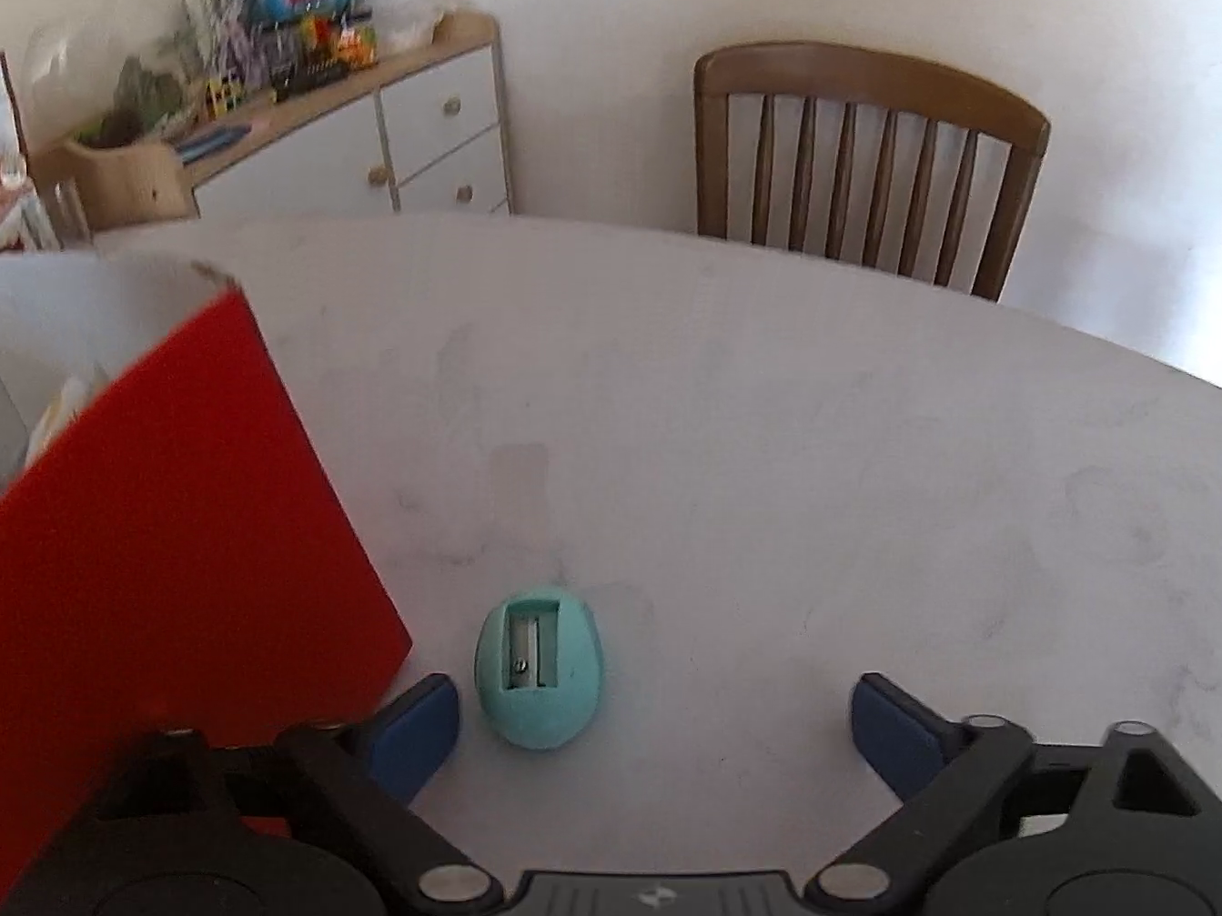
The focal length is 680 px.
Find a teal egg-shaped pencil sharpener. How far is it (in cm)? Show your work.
Location: (538, 650)
Opposite edges: (523, 592), (554, 748)
Span in pixels = √((554 − 523)² + (748 − 592)²) = 159 px
Actual span ≈ 3.7 cm
Distance = focal length × actual span ÷ span in pixels = 680 × 3.7 ÷ 159 = 15.8 cm
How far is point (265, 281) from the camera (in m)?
0.322
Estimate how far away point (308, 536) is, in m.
0.122
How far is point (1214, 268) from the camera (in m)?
0.730
